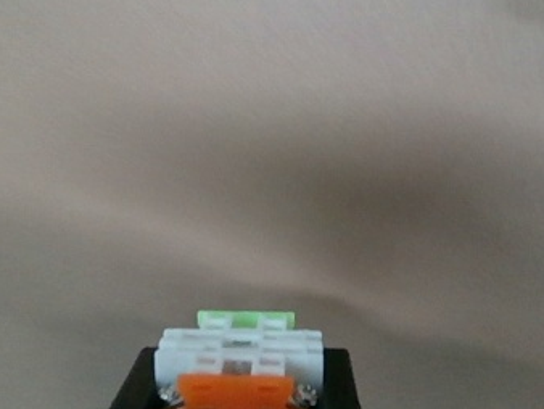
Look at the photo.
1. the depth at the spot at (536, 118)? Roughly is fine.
Around 17 cm.
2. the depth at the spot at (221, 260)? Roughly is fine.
Around 20 cm.
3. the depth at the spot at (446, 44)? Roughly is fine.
Around 17 cm.
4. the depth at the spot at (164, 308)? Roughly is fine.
Around 20 cm.
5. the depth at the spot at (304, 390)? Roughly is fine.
Around 14 cm.
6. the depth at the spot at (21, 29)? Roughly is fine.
Around 18 cm.
